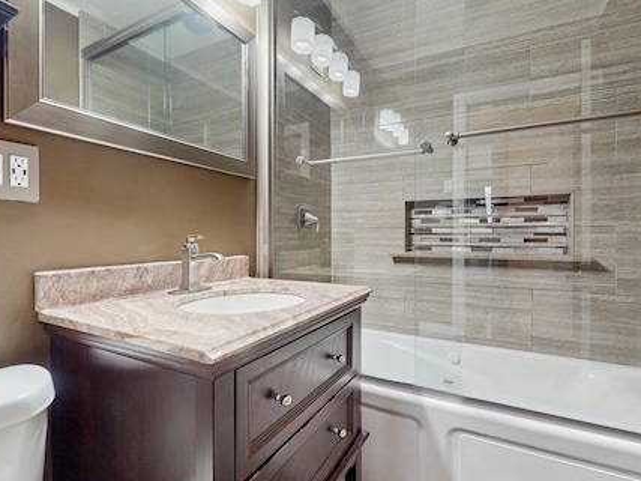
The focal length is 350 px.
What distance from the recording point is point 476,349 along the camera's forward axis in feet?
6.33

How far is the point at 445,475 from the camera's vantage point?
1260 mm

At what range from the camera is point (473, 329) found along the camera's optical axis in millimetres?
1977

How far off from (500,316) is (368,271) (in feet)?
2.42

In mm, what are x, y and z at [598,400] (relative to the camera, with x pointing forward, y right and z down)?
(1496, 1081, 626)

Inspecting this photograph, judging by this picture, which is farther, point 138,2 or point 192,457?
point 138,2

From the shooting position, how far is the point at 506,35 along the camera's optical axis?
1.90 meters

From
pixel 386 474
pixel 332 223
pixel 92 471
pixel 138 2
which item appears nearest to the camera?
pixel 92 471

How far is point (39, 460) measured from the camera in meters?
0.64

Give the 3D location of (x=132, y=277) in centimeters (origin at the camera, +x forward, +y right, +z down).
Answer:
(101, -56, 11)

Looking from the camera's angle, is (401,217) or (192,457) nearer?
(192,457)

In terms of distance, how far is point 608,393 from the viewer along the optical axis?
61.6 inches

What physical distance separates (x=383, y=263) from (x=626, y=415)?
3.96 feet

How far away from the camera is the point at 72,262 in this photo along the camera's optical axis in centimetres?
89

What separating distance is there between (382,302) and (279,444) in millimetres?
1527

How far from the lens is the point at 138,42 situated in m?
1.09

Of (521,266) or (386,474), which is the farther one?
(521,266)

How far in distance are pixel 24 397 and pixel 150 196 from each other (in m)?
0.67

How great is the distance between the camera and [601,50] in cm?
174

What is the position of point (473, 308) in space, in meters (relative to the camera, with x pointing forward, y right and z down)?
(1.99, 0.81, 0.37)

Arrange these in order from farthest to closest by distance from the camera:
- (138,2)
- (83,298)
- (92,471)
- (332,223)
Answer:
1. (332,223)
2. (138,2)
3. (83,298)
4. (92,471)

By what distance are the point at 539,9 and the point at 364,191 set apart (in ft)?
4.08

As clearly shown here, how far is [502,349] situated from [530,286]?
354 millimetres
